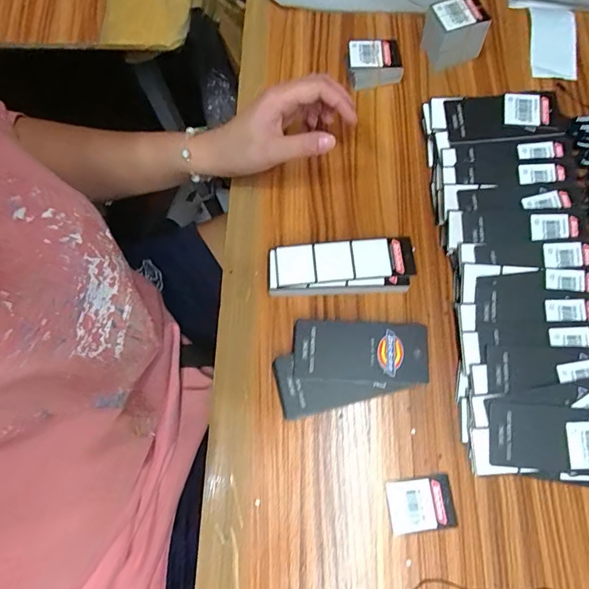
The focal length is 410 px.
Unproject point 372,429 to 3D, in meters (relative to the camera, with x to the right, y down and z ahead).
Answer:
(0.064, 0.109, 0.331)

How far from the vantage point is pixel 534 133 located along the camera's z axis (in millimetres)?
380

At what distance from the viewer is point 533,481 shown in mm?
312

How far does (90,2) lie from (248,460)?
0.527 m

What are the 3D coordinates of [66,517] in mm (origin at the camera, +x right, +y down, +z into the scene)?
(-112, 110, 213)

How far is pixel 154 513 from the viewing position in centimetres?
36.3

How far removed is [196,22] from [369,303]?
0.398 m

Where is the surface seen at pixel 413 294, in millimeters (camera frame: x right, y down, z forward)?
(108, 0, 367)

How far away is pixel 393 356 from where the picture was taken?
0.331 metres

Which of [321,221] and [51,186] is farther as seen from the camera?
[321,221]

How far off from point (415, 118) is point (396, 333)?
0.229 meters

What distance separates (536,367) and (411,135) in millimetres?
250

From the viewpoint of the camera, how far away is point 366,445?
0.329 m

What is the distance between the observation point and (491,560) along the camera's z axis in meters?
0.301

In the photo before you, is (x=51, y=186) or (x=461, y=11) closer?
(x=51, y=186)

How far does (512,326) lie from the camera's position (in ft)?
1.100

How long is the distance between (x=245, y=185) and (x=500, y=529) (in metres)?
0.365

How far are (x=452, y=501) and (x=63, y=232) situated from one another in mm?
331

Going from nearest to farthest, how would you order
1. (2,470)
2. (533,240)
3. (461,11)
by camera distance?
1. (2,470)
2. (533,240)
3. (461,11)

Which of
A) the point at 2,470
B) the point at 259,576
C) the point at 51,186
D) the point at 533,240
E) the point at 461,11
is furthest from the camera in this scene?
the point at 461,11

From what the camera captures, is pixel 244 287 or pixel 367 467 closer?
pixel 367 467

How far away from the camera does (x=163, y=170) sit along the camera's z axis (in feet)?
1.259

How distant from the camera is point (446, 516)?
1.020 feet
